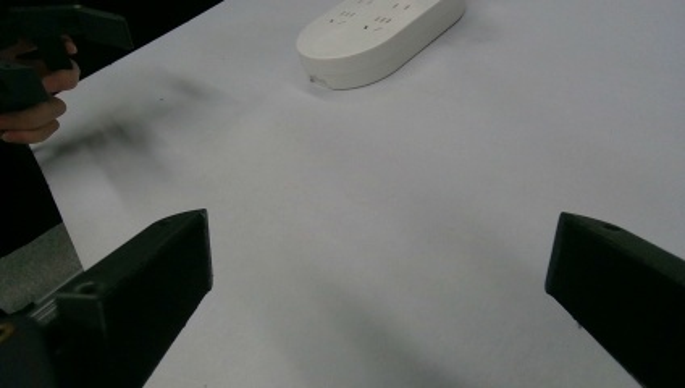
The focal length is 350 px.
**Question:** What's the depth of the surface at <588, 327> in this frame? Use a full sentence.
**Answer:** The distance from the camera to the surface at <588, 327> is 3.2 inches.

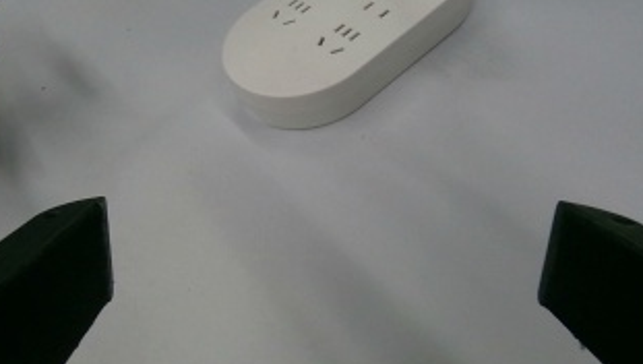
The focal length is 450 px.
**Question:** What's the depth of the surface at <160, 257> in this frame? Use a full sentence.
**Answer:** The distance from the camera to the surface at <160, 257> is 9.5 inches.

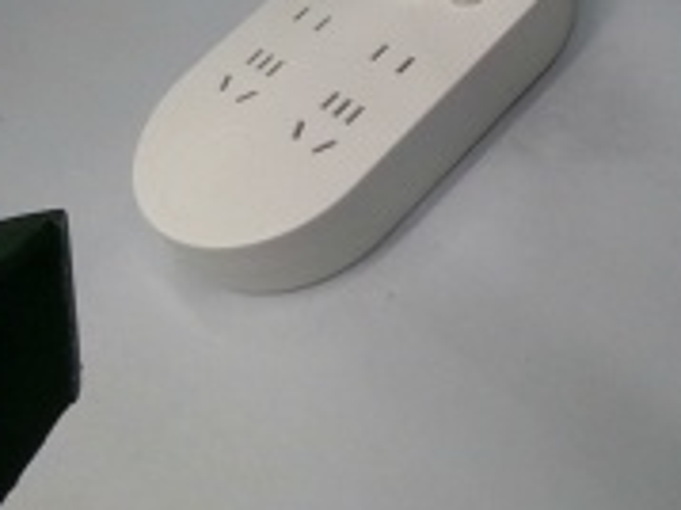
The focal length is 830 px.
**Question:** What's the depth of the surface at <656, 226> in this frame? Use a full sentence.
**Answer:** The distance from the camera to the surface at <656, 226> is 9.3 inches.

